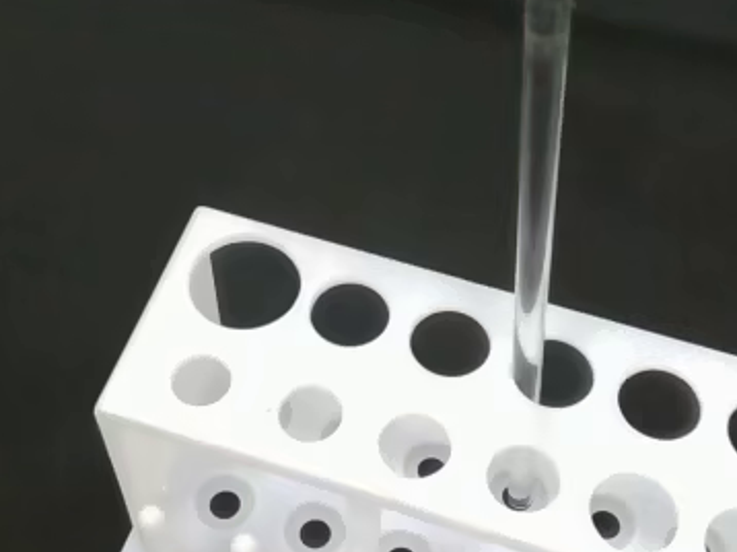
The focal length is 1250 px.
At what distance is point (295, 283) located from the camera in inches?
14.45

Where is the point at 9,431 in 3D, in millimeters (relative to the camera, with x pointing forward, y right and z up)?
(414, -118, -51)

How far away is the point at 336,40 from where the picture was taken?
1.680 ft

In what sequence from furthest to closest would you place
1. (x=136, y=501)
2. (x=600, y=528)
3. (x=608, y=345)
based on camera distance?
(x=600, y=528) > (x=136, y=501) > (x=608, y=345)

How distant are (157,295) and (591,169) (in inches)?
7.95

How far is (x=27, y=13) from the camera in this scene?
51.5 centimetres

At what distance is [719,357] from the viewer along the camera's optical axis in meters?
0.335

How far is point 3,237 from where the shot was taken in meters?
0.455

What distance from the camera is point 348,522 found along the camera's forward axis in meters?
0.332

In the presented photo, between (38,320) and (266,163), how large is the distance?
103mm

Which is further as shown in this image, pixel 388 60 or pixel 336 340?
pixel 388 60

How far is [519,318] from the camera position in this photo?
30.6cm

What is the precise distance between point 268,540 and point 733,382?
0.151 meters

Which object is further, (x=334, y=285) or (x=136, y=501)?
(x=136, y=501)

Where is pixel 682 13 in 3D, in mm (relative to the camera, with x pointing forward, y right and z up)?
(523, 130, 109)

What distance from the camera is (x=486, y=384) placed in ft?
1.081

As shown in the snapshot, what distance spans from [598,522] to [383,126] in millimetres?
175

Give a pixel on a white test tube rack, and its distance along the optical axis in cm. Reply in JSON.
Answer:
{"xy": [571, 528], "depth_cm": 30.8}
